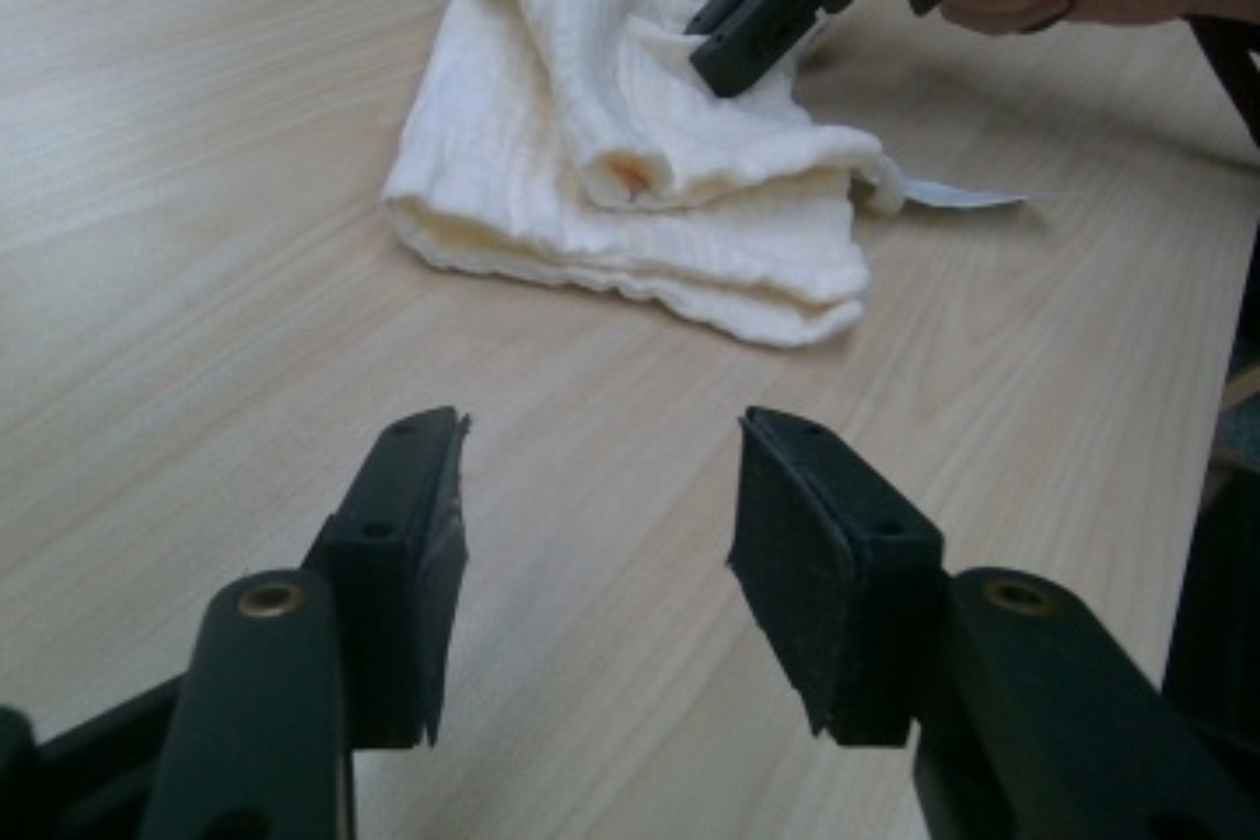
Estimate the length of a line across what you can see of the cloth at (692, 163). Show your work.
Physical size ≈ 16.0 cm
Endpoints: (418, 97), (884, 209)
Apparent size = √((884 - 418)² + (209 - 97)²) = 479 px
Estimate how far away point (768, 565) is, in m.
0.093
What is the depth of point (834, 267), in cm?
22.1
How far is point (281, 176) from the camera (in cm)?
21.5
